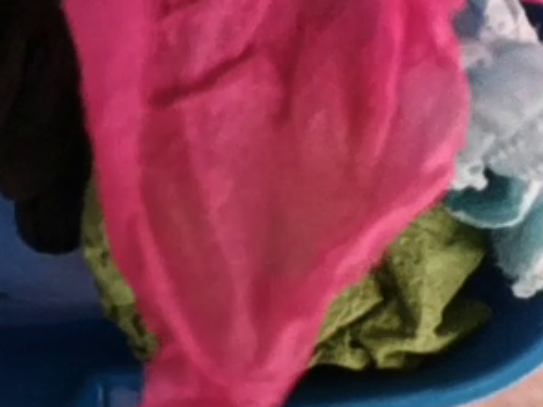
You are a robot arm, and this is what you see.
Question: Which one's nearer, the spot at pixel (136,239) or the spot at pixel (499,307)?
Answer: the spot at pixel (136,239)

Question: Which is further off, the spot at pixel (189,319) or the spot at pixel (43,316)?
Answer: the spot at pixel (43,316)

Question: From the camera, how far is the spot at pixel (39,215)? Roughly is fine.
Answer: 9 centimetres

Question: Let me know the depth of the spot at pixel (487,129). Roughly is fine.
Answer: 6 centimetres

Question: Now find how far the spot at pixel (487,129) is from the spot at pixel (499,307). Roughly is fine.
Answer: 3 centimetres

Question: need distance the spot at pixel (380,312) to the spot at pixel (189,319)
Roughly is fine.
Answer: 3 centimetres

